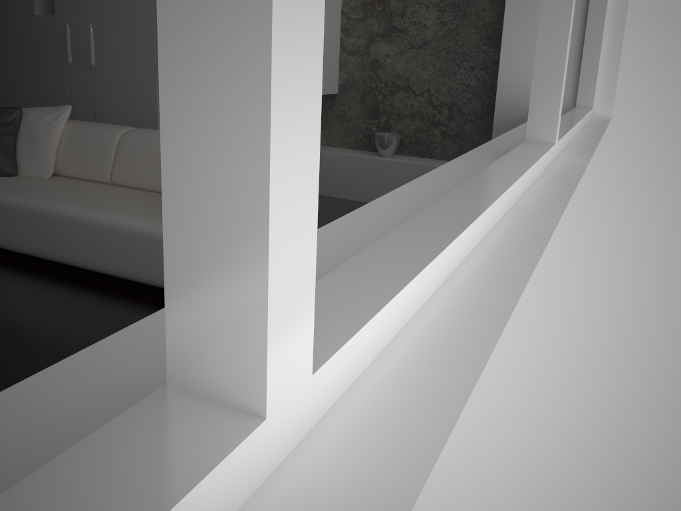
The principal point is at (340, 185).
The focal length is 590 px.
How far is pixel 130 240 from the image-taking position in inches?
114

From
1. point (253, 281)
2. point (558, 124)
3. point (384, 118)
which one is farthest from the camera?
point (384, 118)

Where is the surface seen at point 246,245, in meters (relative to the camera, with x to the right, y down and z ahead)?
(-0.08, 0.05, 0.47)

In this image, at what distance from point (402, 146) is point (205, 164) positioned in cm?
460

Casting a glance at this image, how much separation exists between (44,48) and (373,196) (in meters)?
4.11

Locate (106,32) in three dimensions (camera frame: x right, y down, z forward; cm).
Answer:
(-238, -154, 594)

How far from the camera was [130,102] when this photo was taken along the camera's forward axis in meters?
5.96

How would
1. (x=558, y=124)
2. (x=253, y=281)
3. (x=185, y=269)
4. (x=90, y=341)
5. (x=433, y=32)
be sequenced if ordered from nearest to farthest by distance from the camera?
1. (x=253, y=281)
2. (x=185, y=269)
3. (x=558, y=124)
4. (x=90, y=341)
5. (x=433, y=32)

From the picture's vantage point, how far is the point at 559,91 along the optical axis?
216cm

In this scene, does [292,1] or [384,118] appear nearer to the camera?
[292,1]

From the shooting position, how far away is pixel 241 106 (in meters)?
0.45

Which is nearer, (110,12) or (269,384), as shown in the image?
(269,384)

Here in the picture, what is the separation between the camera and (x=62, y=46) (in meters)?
6.25

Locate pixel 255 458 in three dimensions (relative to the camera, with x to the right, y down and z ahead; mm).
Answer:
(-71, 228, 490)

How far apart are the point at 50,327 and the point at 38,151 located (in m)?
1.59

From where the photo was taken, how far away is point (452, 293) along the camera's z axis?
93 centimetres

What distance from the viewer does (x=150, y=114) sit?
5.87m

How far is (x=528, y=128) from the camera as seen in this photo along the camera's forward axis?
224 cm

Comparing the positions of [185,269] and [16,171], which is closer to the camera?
[185,269]

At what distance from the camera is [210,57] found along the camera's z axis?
455 millimetres

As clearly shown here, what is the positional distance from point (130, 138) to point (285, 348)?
339 centimetres

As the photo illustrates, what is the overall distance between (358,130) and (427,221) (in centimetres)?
411

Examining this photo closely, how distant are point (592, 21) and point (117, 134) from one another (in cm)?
318
